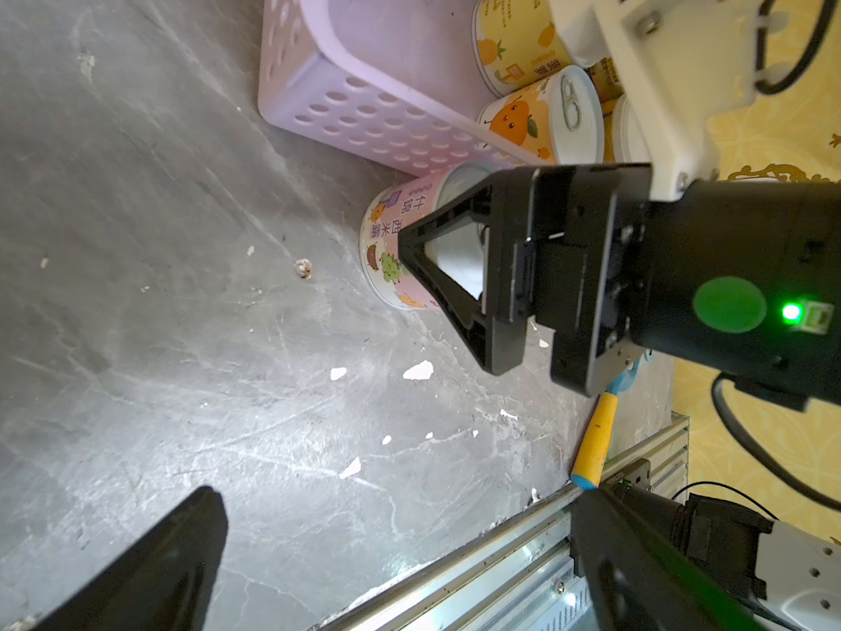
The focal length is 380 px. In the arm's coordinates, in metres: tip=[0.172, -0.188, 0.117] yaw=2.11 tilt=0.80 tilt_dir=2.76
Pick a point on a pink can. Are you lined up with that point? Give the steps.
Pink can: at (387, 243)
Where the gripper would land if lowered straight down: (246, 403)
Error right in the image: about 0.066 m
Error up in the image: about 0.075 m
Image right, in the arm's axes = (cos(yaw), sin(yaw)) = (cos(2.11), sin(2.11)) = (-0.513, 0.858)
Image up, in the arm's axes = (-sin(yaw), cos(yaw)) = (-0.858, -0.513)
Move = error right * image right + error up * image up = 0.066 * (-0.513, 0.858) + 0.075 * (-0.858, -0.513) = (-0.098, 0.018) m
New position = tip + move = (0.172, -0.188) + (-0.098, 0.018) = (0.074, -0.170) m
Distance to move = sqrt((-0.098)^2 + 0.018^2) = 0.100 m
Lined up (within 0.02 m)? 0.100 >= 0.02, so no
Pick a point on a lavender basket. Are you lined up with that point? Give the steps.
Lavender basket: at (349, 126)
Where the gripper would land if lowered straight down: (246, 403)
Error right in the image: about 0.036 m
Error up in the image: about 0.122 m
Image right, in the arm's axes = (cos(yaw), sin(yaw)) = (cos(2.11), sin(2.11)) = (-0.513, 0.858)
Image up, in the arm's axes = (-sin(yaw), cos(yaw)) = (-0.858, -0.513)
Move = error right * image right + error up * image up = 0.036 * (-0.513, 0.858) + 0.122 * (-0.858, -0.513) = (-0.123, -0.032) m
New position = tip + move = (0.172, -0.188) + (-0.123, -0.032) = (0.049, -0.220) m
Distance to move = sqrt((-0.123)^2 + (-0.032)^2) = 0.127 m
Lined up (within 0.02 m)? 0.127 >= 0.02, so no
